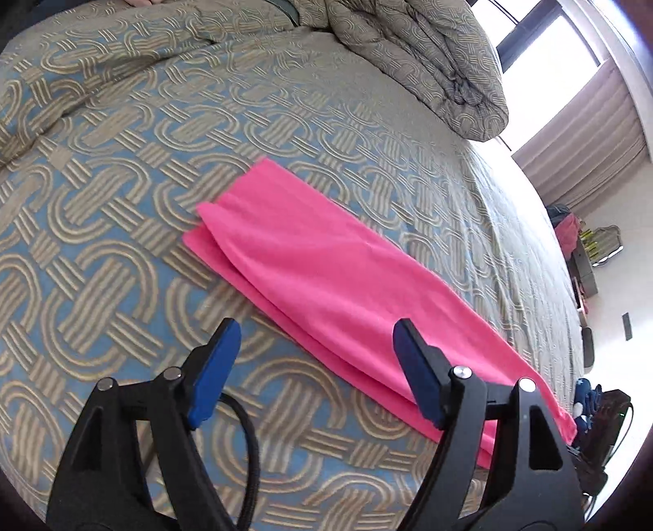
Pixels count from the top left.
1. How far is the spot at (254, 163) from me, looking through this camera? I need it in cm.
20.0
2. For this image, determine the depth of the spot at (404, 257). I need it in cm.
20.3
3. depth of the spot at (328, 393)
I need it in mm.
135
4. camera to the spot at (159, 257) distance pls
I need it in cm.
13.0
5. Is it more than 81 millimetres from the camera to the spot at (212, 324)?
yes
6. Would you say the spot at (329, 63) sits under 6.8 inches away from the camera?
no
